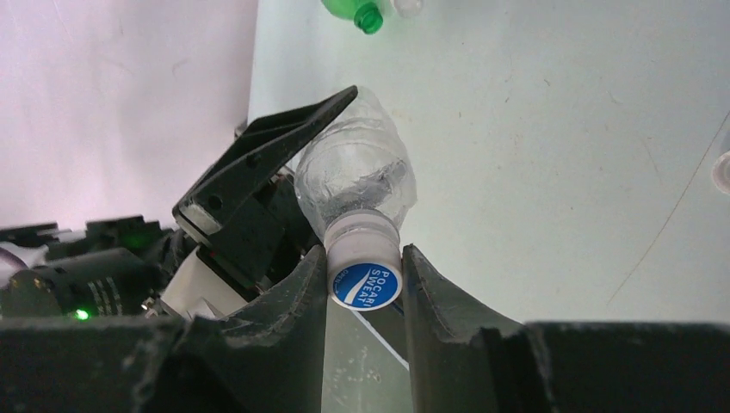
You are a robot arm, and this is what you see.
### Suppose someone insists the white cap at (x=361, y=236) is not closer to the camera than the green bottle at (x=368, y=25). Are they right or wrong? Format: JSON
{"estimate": "wrong"}

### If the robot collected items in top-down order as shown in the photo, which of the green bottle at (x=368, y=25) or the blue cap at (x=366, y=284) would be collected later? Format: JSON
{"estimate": "the blue cap"}

